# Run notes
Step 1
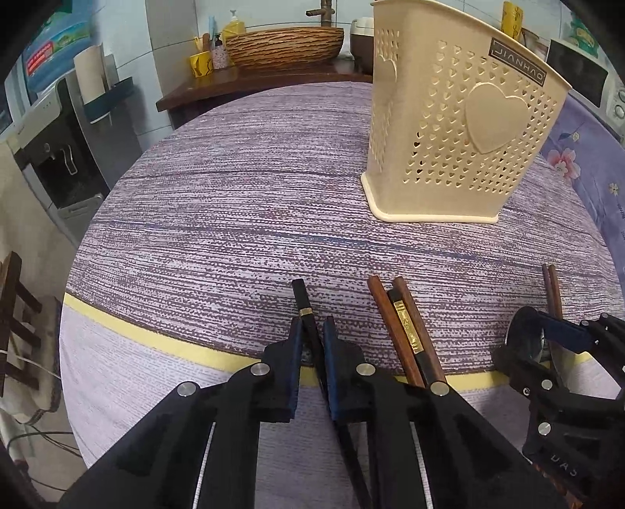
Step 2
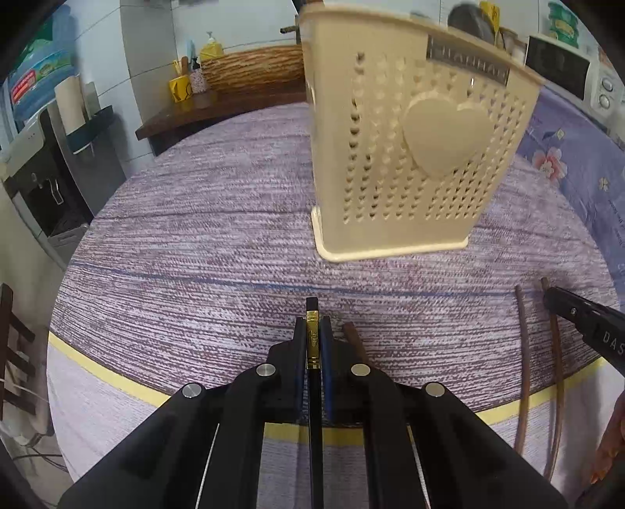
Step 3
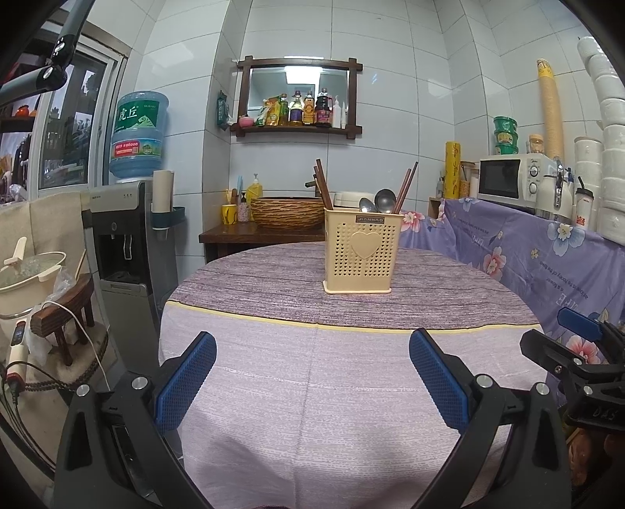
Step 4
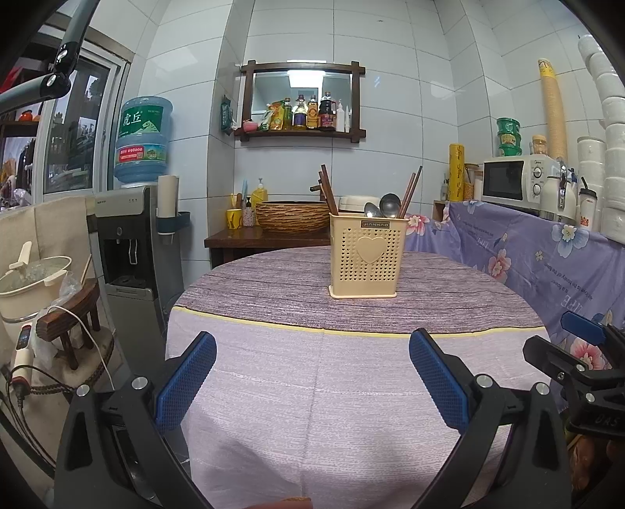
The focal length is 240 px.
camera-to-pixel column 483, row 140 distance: 1.022 meters.
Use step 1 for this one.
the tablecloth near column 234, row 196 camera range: 0.192 meters.
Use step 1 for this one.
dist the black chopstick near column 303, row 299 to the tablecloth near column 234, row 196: 0.114 meters.
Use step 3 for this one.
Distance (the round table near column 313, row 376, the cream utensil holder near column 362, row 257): 0.249 meters.
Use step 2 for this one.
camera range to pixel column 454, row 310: 0.144 meters.
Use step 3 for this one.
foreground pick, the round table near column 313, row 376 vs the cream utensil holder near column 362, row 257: The round table.
